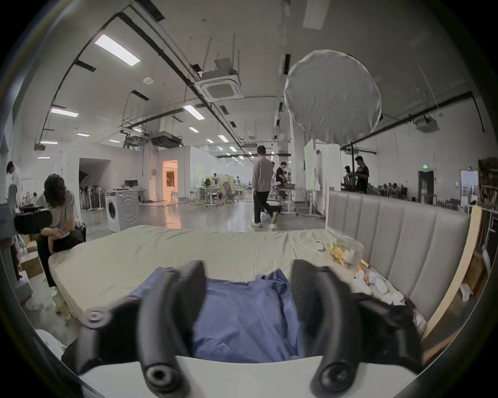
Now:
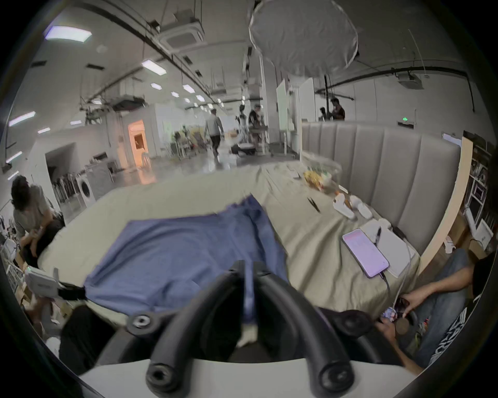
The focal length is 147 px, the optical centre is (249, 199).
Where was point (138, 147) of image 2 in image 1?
[168, 184]
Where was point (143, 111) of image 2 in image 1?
[179, 151]
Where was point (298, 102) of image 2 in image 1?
[325, 162]
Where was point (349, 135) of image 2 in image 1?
[373, 210]
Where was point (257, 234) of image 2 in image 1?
[282, 307]
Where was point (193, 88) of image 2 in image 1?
[227, 138]
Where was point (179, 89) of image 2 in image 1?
[214, 136]
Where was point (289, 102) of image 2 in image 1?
[316, 161]
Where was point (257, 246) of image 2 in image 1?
[281, 319]
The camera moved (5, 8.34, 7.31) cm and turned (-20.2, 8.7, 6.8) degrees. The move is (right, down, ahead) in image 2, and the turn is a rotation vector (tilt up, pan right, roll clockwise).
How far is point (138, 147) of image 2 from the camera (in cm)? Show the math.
In image 1: (168, 184)
Lens distortion: too large to triangulate
Depth by eye ≈ 567.1 cm
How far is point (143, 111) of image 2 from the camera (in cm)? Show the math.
In image 1: (179, 151)
Lens distortion: too large to triangulate
Depth by eye ≈ 515.6 cm
